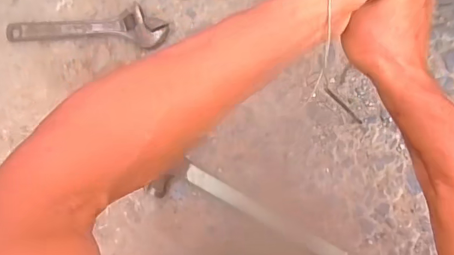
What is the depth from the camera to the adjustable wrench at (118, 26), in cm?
65.7
